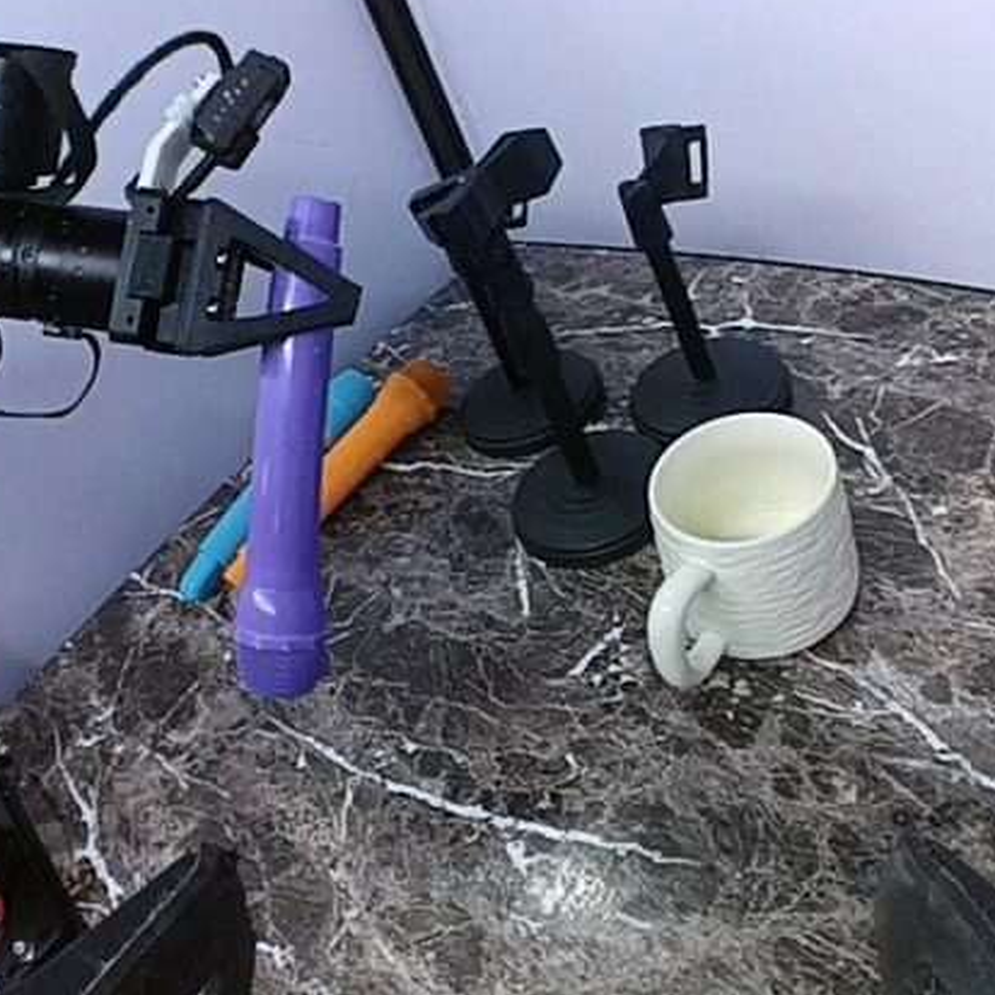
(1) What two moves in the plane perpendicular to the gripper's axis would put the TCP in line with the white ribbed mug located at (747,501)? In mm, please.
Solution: In the tool frame, pointing the fingers straight at the white ribbed mug located at (747,501) calls for a shift of 95 mm right and 106 mm down.
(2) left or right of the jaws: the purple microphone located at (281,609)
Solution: I'm going with left.
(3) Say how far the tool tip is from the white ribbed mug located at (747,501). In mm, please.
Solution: Around 347 mm, I'd say.
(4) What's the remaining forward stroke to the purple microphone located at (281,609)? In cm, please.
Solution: Around 23.2 cm forward.
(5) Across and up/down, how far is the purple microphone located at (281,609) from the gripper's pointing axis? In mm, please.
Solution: Move the gripper 127 mm left and 119 mm down.
